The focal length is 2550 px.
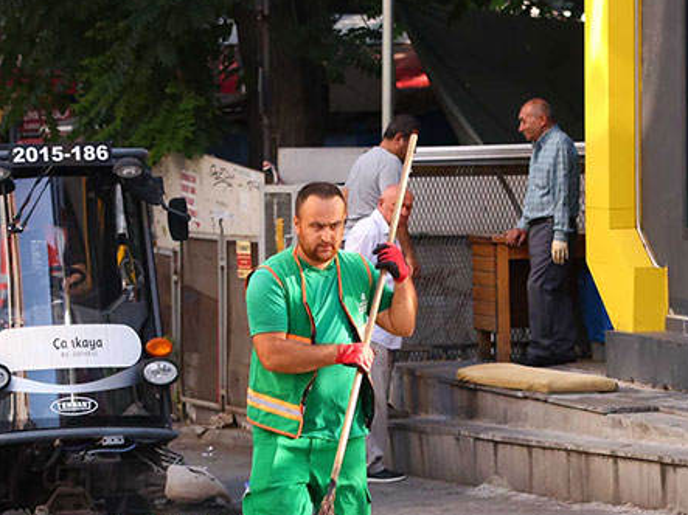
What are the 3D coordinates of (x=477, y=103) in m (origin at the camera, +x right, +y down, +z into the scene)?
(1.07, -1.24, 20.51)

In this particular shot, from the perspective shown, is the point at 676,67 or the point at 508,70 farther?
the point at 508,70

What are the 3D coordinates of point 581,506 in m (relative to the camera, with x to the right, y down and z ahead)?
(1.27, 1.34, 13.61)

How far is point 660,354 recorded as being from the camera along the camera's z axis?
1532 cm

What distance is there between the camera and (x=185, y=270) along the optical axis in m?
19.7

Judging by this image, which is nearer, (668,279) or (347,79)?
(668,279)

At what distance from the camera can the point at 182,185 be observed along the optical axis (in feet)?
67.3

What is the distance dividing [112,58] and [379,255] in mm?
11315

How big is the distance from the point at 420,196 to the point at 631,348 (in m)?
2.19

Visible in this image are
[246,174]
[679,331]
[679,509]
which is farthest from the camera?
[246,174]

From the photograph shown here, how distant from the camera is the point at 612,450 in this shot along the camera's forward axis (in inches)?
528

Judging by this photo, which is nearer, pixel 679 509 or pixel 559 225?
pixel 679 509

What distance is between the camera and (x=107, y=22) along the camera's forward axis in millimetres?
20733

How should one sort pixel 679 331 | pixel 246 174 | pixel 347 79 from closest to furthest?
pixel 679 331 → pixel 246 174 → pixel 347 79

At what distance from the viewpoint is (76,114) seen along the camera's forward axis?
68.6 feet

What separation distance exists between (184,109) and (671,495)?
27.0 ft

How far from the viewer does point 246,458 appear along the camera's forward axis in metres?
17.6

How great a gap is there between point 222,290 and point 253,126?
291 centimetres

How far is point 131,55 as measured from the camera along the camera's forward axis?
20425 millimetres

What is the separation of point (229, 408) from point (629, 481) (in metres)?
6.02

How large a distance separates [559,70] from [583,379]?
6504mm

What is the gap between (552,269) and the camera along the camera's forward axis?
16174 mm

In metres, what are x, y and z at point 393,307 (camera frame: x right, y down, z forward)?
(0.19, 0.19, 9.72)
